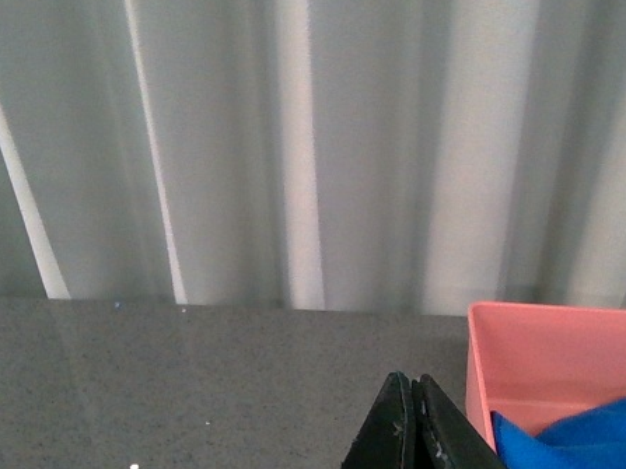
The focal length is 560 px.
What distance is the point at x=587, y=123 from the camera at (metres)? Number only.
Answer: 0.557
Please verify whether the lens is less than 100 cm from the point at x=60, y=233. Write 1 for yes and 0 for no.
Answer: 1
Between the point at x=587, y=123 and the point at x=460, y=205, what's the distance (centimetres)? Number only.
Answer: 15.2
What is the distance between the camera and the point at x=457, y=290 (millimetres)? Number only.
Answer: 641
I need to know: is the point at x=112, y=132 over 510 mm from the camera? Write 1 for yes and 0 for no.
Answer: 1
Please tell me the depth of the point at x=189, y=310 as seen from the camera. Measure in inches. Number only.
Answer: 26.6
